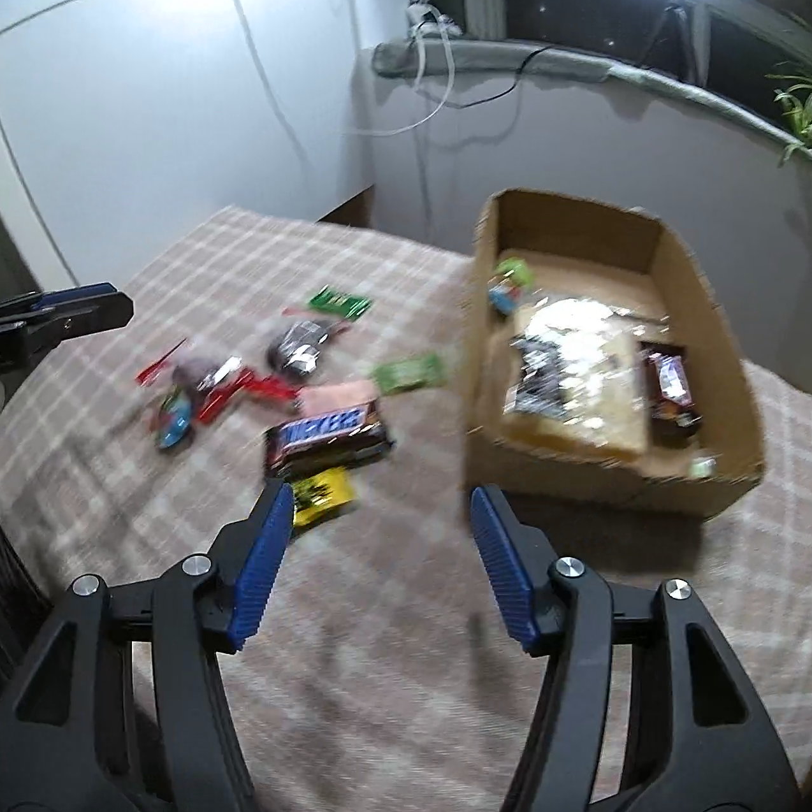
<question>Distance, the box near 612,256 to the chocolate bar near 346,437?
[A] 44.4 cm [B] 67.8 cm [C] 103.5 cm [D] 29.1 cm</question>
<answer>D</answer>
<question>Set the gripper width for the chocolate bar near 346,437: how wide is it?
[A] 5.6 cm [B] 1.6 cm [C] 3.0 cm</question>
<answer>C</answer>
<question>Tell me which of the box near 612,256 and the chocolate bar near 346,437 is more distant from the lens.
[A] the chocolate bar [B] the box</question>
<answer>B</answer>
